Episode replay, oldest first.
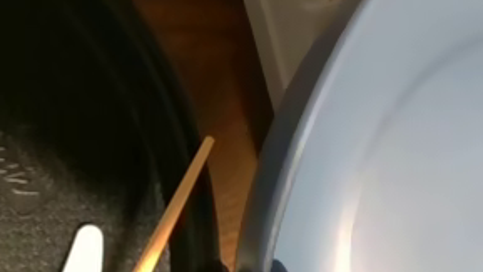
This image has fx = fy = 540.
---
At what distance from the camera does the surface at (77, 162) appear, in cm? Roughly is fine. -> 24 cm
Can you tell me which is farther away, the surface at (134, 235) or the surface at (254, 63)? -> The surface at (254, 63)
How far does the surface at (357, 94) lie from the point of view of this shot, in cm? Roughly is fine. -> 12 cm
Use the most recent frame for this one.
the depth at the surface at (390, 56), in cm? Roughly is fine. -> 12 cm
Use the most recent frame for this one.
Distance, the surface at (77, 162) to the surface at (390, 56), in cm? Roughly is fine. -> 16 cm
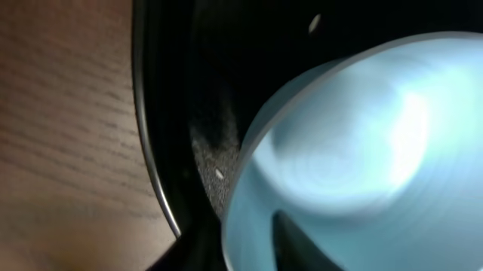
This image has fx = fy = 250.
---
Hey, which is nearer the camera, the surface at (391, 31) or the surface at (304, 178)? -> The surface at (391, 31)
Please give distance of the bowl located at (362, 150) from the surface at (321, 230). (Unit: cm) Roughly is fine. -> 5 cm
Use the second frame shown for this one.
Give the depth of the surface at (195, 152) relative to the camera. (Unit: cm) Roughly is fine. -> 12 cm
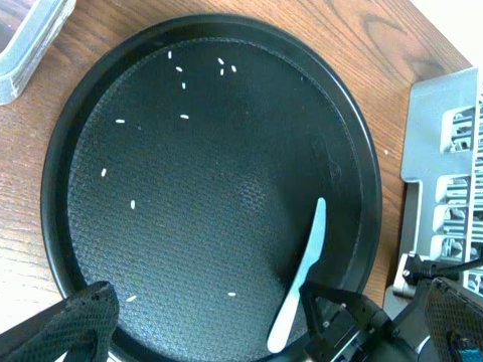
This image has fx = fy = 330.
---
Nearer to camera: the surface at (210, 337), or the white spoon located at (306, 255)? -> The surface at (210, 337)
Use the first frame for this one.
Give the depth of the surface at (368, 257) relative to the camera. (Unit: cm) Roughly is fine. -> 13 cm
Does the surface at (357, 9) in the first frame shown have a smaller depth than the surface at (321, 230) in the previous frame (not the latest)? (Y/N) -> Y
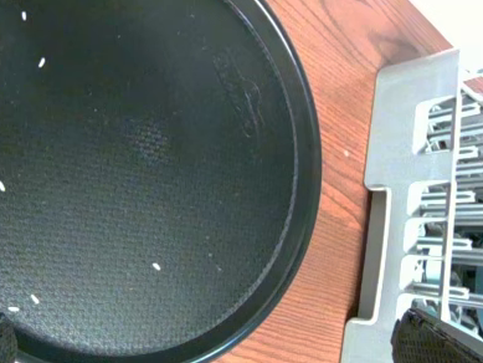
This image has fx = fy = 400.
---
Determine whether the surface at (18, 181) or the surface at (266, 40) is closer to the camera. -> The surface at (18, 181)
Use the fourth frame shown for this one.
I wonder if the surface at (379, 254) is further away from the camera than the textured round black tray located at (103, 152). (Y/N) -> Y
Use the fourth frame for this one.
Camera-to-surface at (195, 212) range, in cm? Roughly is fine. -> 34 cm
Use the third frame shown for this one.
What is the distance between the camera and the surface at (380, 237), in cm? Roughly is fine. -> 43 cm
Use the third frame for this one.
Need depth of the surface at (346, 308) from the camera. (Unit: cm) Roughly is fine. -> 26 cm
